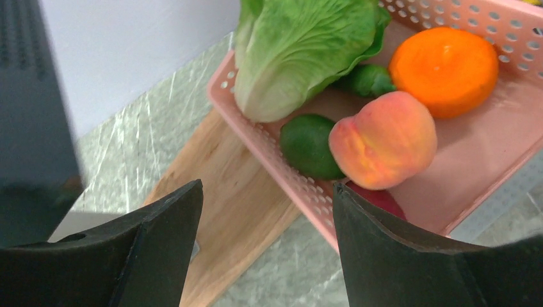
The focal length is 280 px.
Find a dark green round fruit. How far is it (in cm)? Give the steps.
Location: (306, 131)
Endpoints: (303, 115), (315, 178)
Size in the image = √((315 - 303)² + (178 - 115)²) = 64 px
True size ≈ 6.6 cm
Depth = focal length · true size / size in the image = 280 · 6.6 / 64 = 28.9 cm
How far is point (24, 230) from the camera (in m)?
0.075
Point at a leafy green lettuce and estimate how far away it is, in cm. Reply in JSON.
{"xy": [304, 39], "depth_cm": 24.9}
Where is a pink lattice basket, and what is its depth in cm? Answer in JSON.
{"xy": [491, 139], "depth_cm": 23.7}
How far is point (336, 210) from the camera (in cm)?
13.4
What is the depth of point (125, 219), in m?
0.093
